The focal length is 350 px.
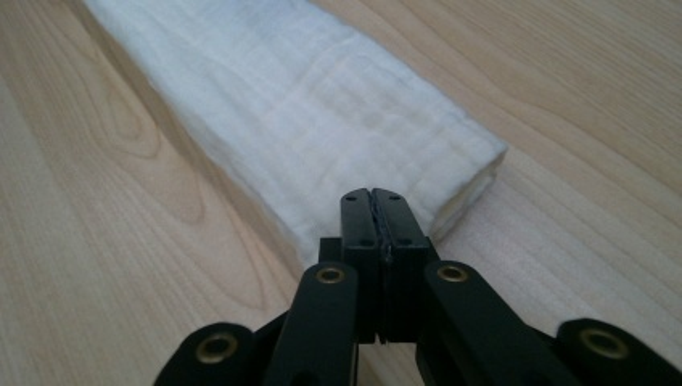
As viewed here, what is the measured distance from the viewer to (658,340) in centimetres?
10.2

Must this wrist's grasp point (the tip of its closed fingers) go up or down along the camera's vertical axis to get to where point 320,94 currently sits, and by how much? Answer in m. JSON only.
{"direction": "up", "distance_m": 0.044}

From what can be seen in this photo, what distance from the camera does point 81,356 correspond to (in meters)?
0.110

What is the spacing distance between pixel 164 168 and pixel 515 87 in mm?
143

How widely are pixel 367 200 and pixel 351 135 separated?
0.112ft

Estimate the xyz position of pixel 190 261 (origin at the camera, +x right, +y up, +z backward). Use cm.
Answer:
(-5.2, -2.4, -12.0)

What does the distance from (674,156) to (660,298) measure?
0.053 m

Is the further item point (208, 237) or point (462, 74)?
point (462, 74)

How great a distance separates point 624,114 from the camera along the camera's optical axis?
0.132 m

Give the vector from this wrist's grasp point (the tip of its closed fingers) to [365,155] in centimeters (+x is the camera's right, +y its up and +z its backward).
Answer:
(0.0, 1.9, -0.4)

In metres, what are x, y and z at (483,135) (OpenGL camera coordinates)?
(0.044, 0.017, -0.107)

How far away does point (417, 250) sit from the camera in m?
0.072

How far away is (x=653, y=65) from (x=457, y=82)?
0.079 metres

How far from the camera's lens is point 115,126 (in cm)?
14.6

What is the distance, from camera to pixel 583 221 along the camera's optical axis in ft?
0.384

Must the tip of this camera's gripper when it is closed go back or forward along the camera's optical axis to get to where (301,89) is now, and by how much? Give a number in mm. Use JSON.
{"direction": "forward", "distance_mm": 22}

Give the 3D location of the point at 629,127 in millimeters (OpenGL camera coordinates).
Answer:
(108, 24, -130)

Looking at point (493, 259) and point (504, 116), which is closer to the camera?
point (493, 259)

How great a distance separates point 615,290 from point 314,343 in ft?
0.347

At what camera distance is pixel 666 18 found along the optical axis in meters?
0.149

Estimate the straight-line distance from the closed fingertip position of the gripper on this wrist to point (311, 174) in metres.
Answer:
0.022

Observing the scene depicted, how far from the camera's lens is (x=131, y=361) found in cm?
10.9

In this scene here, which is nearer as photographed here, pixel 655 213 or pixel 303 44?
pixel 655 213

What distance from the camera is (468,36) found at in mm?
153

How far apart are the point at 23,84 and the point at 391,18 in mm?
172
